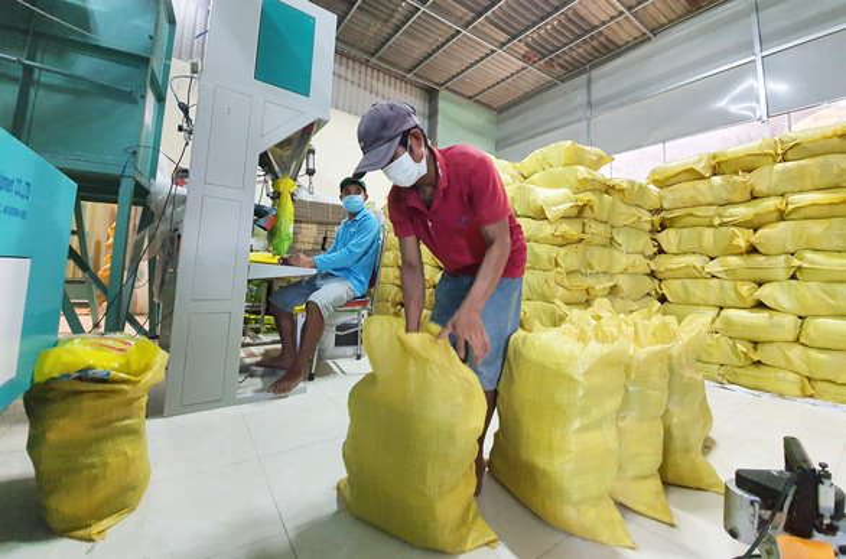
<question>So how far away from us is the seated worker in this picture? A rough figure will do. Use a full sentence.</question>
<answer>The camera is separated from the seated worker by 2.4 m.</answer>
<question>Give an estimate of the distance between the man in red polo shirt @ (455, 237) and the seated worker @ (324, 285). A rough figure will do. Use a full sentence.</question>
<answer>The direct distance between the man in red polo shirt @ (455, 237) and the seated worker @ (324, 285) works out to 1.2 m.</answer>
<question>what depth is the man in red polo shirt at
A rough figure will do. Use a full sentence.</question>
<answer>Along the camera's viewing axis, the man in red polo shirt is 1.4 m out.</answer>
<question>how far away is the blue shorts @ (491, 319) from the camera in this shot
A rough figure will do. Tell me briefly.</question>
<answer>The blue shorts @ (491, 319) sit 1.4 m from the camera.</answer>
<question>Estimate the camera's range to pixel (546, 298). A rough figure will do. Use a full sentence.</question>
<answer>The distance from the camera to pixel (546, 298) comes out to 2.6 m.</answer>
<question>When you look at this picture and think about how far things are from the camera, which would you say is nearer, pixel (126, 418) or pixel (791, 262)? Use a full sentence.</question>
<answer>In the depth comparison of pixel (126, 418) and pixel (791, 262), the closer one is pixel (126, 418).</answer>
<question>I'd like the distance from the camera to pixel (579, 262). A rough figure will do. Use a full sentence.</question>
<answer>From where the picture was taken, pixel (579, 262) is about 2.6 m away.</answer>
